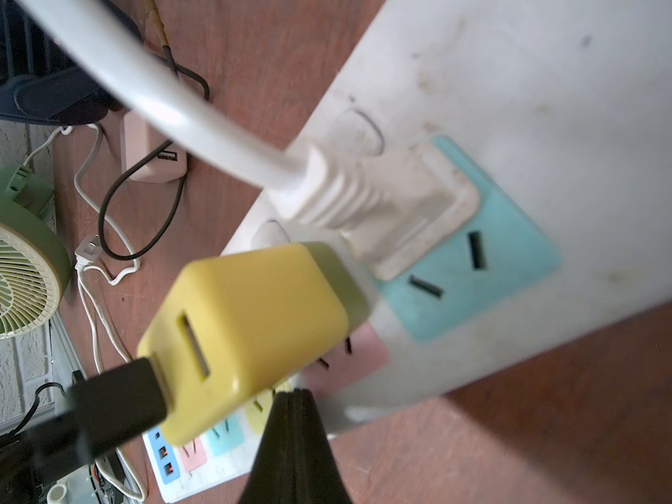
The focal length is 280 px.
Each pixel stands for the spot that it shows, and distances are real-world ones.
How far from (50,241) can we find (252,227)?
0.429 meters

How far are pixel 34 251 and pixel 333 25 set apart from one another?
448 mm

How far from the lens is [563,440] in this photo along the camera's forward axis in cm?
8.5

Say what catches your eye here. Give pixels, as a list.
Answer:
- white plug [385,209]

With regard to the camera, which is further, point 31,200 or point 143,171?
point 31,200

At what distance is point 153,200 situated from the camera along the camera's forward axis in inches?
8.07

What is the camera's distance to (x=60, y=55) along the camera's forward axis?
17.5cm

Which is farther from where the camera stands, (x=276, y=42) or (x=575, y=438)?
(x=276, y=42)

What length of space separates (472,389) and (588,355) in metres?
0.030

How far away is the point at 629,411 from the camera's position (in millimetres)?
78

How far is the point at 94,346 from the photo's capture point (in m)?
0.341

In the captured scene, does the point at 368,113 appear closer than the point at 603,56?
No

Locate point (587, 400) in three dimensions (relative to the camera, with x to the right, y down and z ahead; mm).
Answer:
(63, 35, 81)

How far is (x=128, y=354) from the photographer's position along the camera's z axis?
11.05 inches

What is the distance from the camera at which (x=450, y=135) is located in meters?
0.069

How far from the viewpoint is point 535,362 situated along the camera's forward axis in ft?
0.282

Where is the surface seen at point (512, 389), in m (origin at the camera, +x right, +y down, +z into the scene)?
(0.050, 0.037, 0.090)
